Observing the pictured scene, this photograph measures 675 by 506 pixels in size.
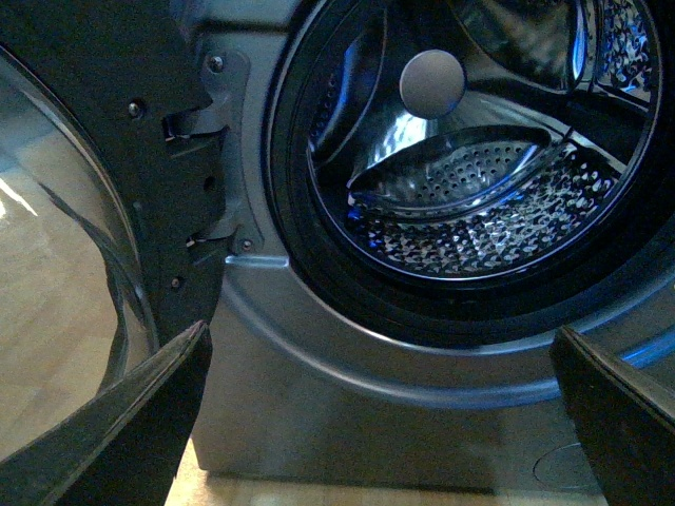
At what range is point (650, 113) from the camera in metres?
0.36

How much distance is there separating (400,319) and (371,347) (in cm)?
4.2

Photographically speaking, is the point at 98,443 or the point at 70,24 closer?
the point at 98,443

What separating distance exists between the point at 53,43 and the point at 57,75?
13 mm

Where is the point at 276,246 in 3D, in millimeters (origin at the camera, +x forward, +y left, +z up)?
(379, 54, 12)

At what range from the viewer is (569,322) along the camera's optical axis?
0.42 metres

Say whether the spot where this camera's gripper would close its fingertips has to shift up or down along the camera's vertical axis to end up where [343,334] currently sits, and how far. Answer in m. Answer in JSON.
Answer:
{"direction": "down", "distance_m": 0.059}

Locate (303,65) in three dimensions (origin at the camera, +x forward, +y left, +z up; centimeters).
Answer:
(29.2, 2.4, 13.5)

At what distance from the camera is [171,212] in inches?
10.95

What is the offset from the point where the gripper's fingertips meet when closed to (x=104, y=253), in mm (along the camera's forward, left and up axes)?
(91, 117, 21)

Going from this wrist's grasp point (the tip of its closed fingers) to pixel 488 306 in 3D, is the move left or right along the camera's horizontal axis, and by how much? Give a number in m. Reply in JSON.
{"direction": "right", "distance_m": 0.151}

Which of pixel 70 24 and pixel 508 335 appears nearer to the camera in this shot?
pixel 70 24

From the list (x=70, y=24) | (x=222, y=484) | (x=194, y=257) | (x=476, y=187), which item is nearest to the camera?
(x=70, y=24)

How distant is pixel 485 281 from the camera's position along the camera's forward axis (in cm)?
46.4

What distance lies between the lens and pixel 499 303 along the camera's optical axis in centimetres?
44.5

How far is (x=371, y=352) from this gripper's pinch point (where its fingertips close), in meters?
0.35

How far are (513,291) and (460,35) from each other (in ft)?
1.45

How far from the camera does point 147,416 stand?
72 mm

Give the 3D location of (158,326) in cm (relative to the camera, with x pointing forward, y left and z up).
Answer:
(28.8, 12.3, -4.6)

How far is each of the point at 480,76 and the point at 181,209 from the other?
603mm

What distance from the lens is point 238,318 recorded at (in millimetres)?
414

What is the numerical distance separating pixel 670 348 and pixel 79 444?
20.18 inches

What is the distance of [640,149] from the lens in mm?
381

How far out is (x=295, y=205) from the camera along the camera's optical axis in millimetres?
358

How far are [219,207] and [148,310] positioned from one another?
0.12 m

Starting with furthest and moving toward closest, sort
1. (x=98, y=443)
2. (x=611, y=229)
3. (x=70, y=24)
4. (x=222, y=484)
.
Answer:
(x=222, y=484)
(x=611, y=229)
(x=70, y=24)
(x=98, y=443)

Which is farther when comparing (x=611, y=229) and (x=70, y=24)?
(x=611, y=229)
